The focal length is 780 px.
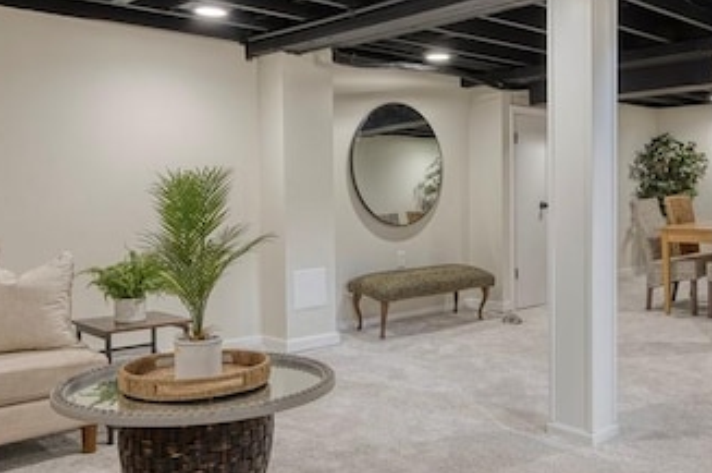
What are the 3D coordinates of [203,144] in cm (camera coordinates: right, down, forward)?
(-107, -64, 550)

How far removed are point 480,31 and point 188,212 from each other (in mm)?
3693

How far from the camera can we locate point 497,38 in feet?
18.9

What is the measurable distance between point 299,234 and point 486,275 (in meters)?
2.12

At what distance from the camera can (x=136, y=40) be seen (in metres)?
5.14

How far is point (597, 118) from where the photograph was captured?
3.56m

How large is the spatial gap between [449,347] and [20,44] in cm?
354

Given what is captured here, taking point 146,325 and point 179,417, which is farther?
point 146,325

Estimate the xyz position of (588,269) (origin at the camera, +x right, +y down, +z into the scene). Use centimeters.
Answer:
(106, 15, 356)

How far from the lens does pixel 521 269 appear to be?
7.64 m

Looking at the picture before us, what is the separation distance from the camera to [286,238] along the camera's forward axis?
223 inches

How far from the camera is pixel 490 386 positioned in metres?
4.65

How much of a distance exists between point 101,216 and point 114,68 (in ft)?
3.14

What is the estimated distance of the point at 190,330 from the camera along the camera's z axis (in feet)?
8.44

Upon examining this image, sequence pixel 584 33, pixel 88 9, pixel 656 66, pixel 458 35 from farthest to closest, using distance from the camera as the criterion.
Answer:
pixel 656 66 > pixel 458 35 > pixel 88 9 > pixel 584 33

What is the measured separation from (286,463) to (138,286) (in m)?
1.34

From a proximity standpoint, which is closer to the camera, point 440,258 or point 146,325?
point 146,325

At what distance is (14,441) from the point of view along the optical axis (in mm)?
3292

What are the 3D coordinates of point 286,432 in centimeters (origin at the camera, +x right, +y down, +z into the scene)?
(-34, 97, 381)

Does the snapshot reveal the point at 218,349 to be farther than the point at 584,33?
No

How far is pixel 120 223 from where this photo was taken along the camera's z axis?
5100mm

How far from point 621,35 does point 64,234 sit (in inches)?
171

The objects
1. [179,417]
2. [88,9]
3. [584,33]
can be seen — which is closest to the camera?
[179,417]
